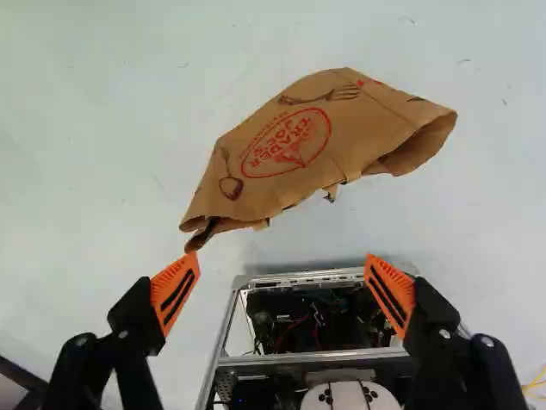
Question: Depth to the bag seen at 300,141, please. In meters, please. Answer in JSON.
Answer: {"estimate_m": 0.333}

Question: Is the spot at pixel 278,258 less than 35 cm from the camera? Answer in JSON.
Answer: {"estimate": false}

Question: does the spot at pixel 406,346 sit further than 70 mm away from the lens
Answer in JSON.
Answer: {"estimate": true}

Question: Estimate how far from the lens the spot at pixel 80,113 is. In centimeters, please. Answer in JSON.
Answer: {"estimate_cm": 53.7}

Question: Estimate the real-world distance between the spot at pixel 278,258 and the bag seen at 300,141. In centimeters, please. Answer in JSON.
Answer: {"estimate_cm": 44.9}

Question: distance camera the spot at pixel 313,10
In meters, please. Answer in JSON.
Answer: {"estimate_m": 0.435}

